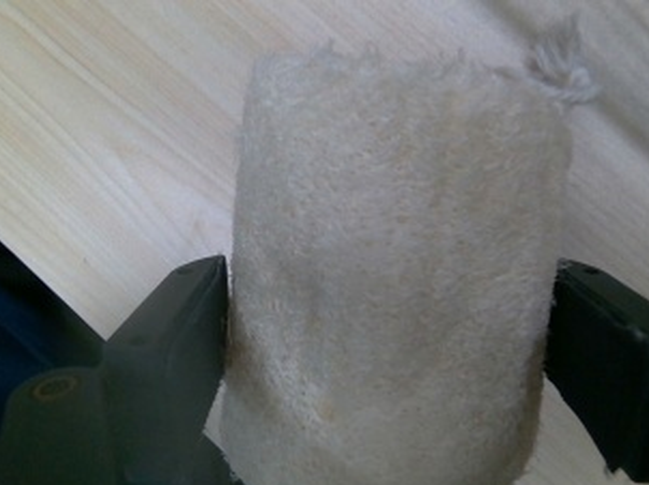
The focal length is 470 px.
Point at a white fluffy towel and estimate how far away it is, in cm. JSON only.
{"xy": [407, 155], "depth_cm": 6.7}
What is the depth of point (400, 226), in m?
0.069
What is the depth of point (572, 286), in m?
0.085
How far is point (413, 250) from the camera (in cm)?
7.0
